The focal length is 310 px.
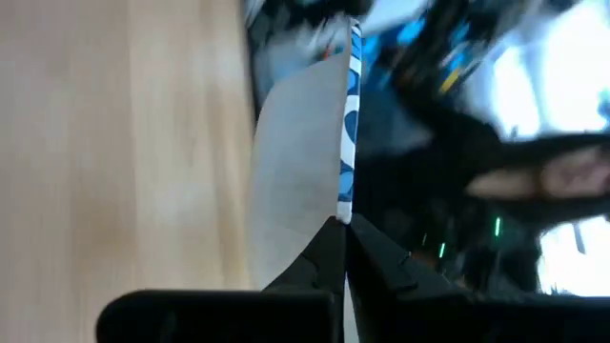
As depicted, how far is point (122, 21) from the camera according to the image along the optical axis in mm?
225

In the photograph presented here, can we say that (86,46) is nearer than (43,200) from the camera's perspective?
No

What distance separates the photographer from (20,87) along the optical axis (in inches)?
6.38

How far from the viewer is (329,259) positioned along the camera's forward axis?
7.1 cm

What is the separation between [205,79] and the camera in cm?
31.3

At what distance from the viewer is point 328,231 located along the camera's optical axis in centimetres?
8.8

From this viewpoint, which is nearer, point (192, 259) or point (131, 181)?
point (131, 181)

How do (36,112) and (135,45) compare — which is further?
(135,45)

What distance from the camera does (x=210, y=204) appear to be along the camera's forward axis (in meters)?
0.301

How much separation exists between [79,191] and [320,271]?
18.5 centimetres

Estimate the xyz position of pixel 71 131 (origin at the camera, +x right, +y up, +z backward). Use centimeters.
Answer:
(-14.3, 2.5, -18.4)

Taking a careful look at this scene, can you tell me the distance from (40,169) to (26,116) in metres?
0.029

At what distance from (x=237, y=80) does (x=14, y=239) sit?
0.270 metres

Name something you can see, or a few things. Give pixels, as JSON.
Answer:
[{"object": "outer wall", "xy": [294, 171]}]

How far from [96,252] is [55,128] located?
78mm

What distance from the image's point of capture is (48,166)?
171 millimetres

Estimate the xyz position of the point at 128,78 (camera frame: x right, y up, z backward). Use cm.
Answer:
(-13.3, 7.1, -22.6)

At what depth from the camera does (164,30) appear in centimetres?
26.5
